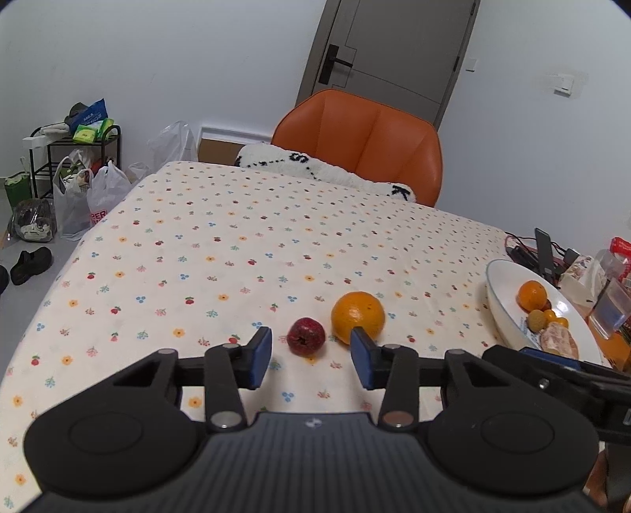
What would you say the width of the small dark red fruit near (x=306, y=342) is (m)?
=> 0.024
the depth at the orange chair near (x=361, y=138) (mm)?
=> 777
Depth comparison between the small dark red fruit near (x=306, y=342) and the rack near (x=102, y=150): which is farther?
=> rack
